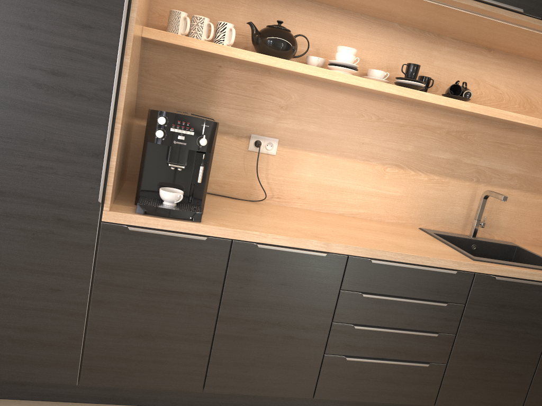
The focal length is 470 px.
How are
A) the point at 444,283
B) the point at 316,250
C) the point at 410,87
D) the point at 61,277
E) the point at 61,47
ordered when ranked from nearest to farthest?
1. the point at 61,47
2. the point at 61,277
3. the point at 316,250
4. the point at 444,283
5. the point at 410,87

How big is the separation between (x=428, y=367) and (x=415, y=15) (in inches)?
64.1

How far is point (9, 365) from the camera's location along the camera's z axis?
181 centimetres

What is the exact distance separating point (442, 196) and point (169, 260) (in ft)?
5.34

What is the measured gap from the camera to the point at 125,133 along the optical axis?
1.91 meters

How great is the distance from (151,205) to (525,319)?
1.81 m

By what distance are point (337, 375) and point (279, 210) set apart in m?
0.82

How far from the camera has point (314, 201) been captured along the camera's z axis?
252 cm

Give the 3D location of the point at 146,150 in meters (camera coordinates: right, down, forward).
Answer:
(-0.49, -0.21, 1.85)

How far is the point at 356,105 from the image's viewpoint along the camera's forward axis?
96.1 inches

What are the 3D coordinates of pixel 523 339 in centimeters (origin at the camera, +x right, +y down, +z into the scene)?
(122, 66, 227)

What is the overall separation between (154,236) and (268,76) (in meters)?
1.01

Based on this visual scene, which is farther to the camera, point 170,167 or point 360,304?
point 360,304

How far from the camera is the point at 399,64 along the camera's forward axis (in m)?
2.43

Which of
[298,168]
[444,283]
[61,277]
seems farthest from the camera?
[298,168]

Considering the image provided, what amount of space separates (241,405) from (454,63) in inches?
79.7

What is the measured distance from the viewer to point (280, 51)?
207cm

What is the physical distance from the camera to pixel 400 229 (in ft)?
8.22

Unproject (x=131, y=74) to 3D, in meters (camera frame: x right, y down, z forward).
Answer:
(-0.52, -0.48, 1.75)

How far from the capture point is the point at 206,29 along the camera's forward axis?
206cm

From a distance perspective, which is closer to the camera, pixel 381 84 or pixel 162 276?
pixel 162 276

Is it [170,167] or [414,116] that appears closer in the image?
[170,167]

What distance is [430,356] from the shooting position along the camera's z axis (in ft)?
7.15
